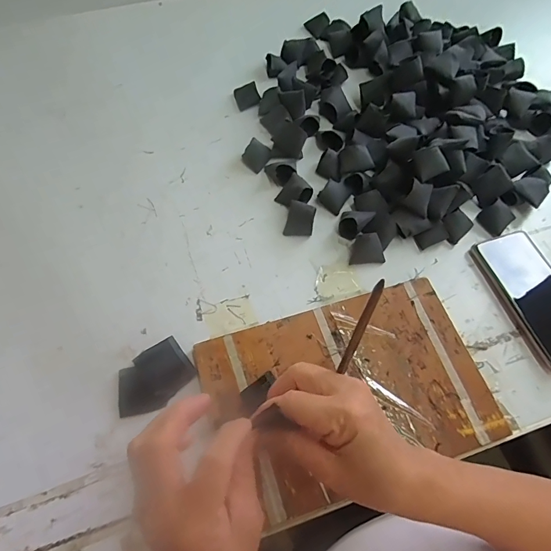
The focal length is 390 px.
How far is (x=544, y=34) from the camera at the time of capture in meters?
0.71

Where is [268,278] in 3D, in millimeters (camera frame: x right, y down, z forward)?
(-8, 3, 457)

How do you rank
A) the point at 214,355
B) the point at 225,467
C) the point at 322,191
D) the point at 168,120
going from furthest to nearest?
the point at 168,120 > the point at 322,191 > the point at 214,355 > the point at 225,467

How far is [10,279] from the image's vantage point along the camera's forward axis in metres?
0.45

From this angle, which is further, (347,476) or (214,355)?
(214,355)

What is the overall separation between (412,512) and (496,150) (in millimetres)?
472

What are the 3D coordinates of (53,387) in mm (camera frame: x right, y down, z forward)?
(-230, 116, 399)

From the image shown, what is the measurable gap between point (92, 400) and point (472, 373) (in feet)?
1.27

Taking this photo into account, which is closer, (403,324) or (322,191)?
(403,324)

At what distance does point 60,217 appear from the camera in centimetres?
49.6

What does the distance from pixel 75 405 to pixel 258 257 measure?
25.1cm

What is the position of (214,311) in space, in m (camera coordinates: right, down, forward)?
(-0.069, 0.041, 0.436)

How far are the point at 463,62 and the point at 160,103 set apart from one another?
1.509 feet

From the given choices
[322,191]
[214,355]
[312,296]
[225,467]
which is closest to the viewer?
[225,467]

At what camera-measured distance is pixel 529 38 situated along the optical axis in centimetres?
72.6

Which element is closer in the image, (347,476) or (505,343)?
(347,476)

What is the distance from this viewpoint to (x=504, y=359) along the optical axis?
0.41 m

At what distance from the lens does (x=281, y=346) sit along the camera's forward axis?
40.6 centimetres

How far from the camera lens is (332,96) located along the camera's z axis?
562 mm

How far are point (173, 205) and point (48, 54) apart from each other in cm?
47.6

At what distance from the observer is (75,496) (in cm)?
35.2

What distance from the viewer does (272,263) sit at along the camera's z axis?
0.47 m

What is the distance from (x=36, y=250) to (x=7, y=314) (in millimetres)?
84
